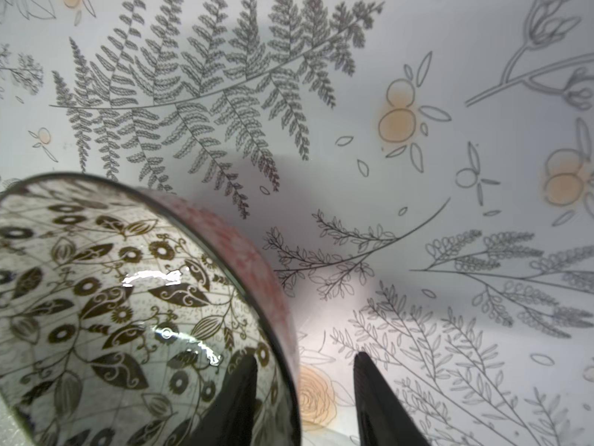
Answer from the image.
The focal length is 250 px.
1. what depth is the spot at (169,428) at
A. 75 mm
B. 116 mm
B. 116 mm
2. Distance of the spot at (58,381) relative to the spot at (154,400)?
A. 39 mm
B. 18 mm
A. 39 mm
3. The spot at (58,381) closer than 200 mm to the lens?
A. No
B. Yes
B. Yes
